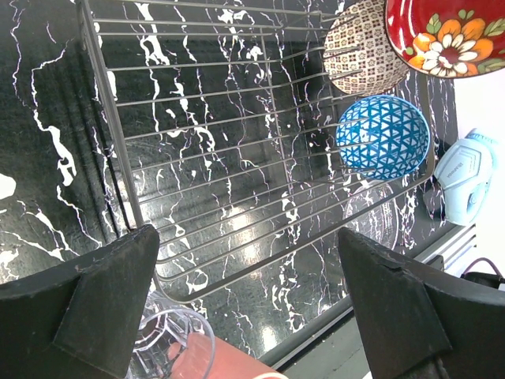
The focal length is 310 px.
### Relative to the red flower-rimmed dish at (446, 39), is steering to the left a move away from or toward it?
Away from

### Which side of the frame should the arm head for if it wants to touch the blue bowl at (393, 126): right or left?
Right

